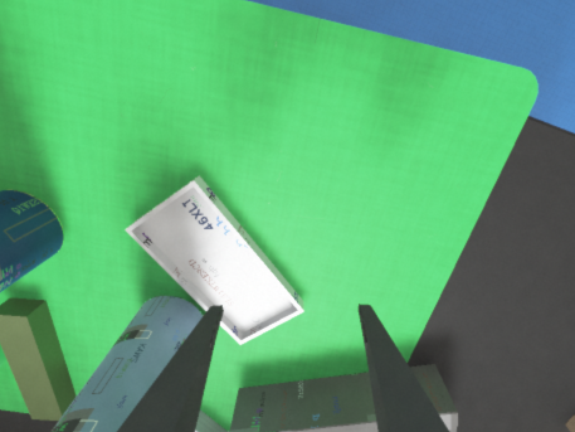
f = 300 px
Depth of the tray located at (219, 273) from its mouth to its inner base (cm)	0.8 centimeters
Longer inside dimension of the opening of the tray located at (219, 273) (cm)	11.8 centimeters
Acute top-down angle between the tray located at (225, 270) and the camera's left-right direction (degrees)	55 degrees
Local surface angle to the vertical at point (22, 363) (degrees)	90 degrees
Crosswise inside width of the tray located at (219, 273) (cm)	5.6 centimeters
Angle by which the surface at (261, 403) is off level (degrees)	90 degrees
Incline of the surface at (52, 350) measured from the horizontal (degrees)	90 degrees
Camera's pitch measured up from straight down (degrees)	24 degrees
